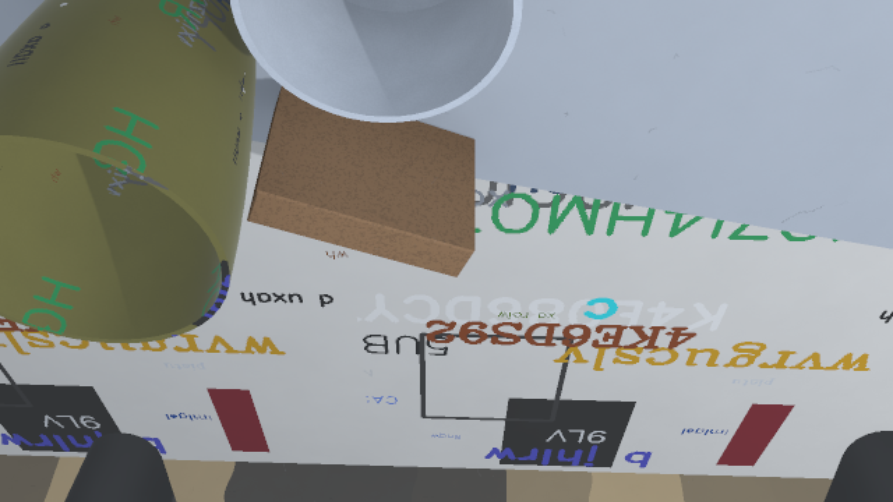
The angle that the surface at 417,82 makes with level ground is 88 deg.
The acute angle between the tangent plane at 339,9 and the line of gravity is 3 deg.
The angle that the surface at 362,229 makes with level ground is 2 deg.
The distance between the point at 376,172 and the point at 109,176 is 10.5 centimetres.
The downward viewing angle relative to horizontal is 40 deg.
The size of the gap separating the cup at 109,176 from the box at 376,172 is 0.8 centimetres.
